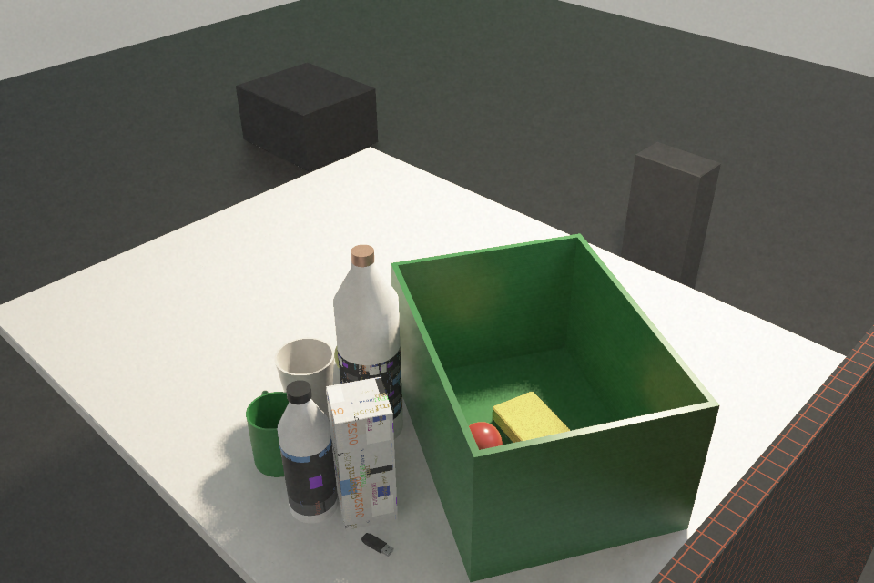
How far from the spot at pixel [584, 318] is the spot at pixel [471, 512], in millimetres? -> As the crow flies, the spot at pixel [471, 512] to the spot at pixel [584, 318] is 442 mm.
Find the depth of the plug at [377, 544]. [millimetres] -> Looking through the camera, the plug at [377, 544] is about 1061 mm away.
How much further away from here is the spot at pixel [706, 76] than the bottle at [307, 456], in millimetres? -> Subtracting the depth of the bottle at [307, 456] from that of the spot at pixel [706, 76] gives 3869 mm.
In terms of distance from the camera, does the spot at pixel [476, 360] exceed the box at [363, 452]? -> yep
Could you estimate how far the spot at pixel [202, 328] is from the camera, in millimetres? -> The spot at pixel [202, 328] is at a depth of 1447 mm.
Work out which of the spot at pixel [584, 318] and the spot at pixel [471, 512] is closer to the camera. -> Comparing how far the spot at pixel [584, 318] and the spot at pixel [471, 512] are from the camera, the nearer is the spot at pixel [471, 512].
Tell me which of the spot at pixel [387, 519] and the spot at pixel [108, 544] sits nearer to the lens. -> Of the spot at pixel [387, 519] and the spot at pixel [108, 544], the camera is closer to the spot at pixel [387, 519].
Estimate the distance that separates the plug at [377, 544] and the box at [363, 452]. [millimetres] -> The direct distance between the plug at [377, 544] and the box at [363, 452] works out to 135 mm.
